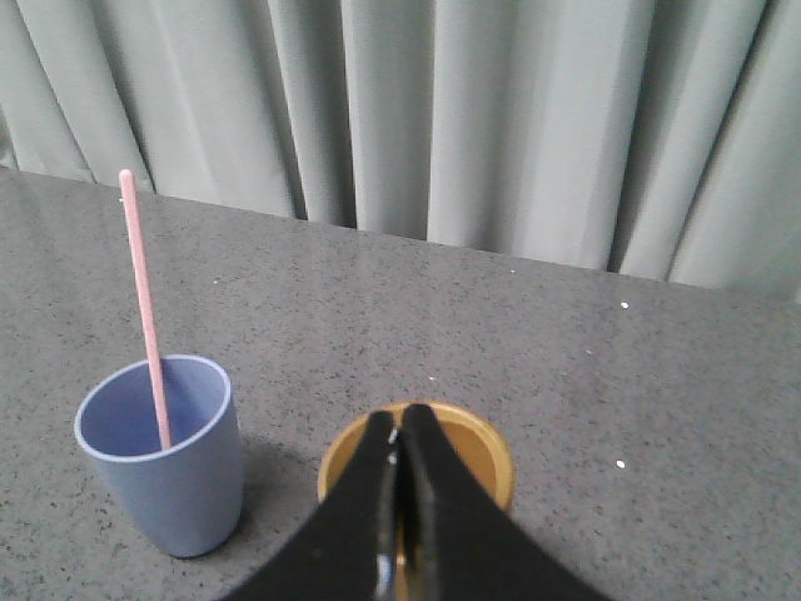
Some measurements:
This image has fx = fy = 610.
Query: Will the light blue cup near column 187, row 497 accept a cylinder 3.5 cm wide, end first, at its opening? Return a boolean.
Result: True
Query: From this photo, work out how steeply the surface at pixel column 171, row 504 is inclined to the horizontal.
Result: Approx. 82°.
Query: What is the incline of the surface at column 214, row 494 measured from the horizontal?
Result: Approx. 80°.
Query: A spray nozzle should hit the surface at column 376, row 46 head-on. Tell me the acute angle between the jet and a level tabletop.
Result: Approx. 1°.
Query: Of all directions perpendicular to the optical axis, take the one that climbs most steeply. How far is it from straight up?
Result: Approx. 36°.
